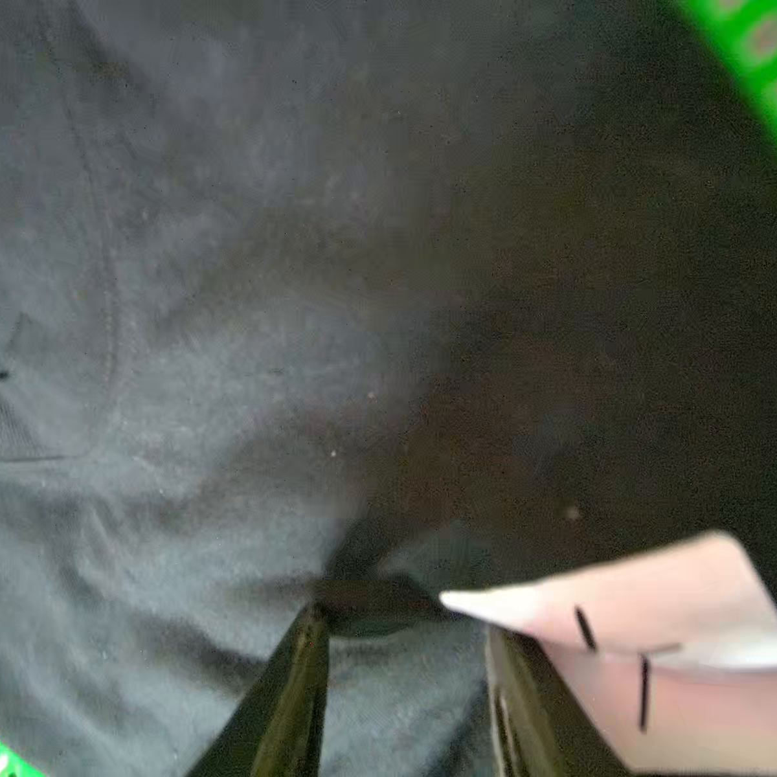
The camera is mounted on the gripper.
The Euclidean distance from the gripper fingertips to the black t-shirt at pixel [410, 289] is 2.7 in.
